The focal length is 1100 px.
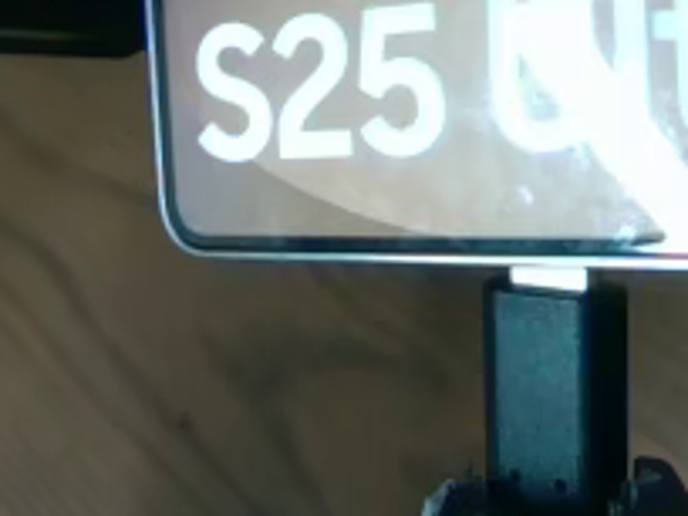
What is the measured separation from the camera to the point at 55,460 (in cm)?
49.2

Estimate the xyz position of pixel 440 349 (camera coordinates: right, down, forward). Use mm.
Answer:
(35, 31, 382)

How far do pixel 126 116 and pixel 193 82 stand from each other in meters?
0.449

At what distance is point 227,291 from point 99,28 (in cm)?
32.8

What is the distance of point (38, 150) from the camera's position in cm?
57.3

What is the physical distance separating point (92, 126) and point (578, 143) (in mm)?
492

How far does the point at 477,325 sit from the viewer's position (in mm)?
375

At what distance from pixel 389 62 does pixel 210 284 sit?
381 millimetres

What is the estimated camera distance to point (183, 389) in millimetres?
457

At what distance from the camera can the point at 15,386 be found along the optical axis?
1.724ft

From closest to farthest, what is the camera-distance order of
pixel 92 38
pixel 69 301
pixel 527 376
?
pixel 527 376 → pixel 92 38 → pixel 69 301

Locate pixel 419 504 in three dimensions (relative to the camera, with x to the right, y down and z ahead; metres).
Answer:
(0.027, 0.081, 0.370)

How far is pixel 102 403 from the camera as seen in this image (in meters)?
0.485

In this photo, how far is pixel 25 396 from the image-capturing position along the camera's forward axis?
0.519 m

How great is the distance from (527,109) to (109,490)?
1.348ft

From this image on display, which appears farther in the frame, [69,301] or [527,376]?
[69,301]

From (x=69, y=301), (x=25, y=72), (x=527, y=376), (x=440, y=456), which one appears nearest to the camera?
(x=527, y=376)

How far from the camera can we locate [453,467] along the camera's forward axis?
366 mm

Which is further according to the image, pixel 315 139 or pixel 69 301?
pixel 69 301

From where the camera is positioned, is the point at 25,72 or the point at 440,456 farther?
the point at 25,72

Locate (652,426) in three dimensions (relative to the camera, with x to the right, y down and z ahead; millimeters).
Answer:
(94, 51, 325)

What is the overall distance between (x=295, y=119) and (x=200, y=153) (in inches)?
0.43

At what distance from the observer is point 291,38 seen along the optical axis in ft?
0.305
